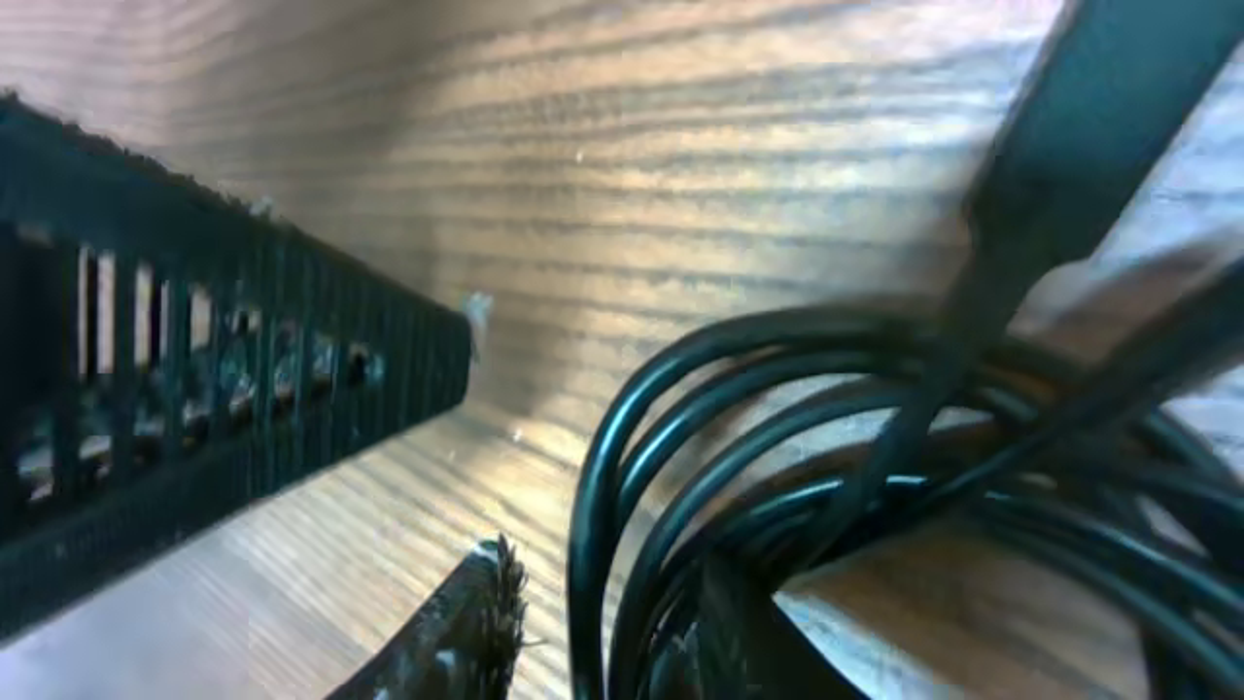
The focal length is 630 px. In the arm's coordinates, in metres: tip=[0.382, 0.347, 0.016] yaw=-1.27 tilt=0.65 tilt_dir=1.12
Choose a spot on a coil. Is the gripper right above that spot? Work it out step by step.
Coil: pixel (817, 467)
Spot straight below the gripper: (661, 548)
Offset right in the image: about 0.025 m
Offset up in the image: about 0.015 m
Image right, in the arm's axes = (cos(yaw), sin(yaw)) = (cos(-1.27), sin(-1.27)) = (0.296, -0.955)
Image up, in the arm's axes = (-sin(yaw), cos(yaw)) = (0.955, 0.296)
Move = offset right * image right + offset up * image up = 0.025 * (0.296, -0.955) + 0.015 * (0.955, 0.296) = (0.022, -0.019) m
Goal = tip + move = (0.382, 0.347) + (0.022, -0.019) = (0.404, 0.328) m
Length of the move = sqrt(0.022^2 + (-0.019)^2) = 0.029 m
Lined up (within 0.02 m)? 0.029 >= 0.02, so no
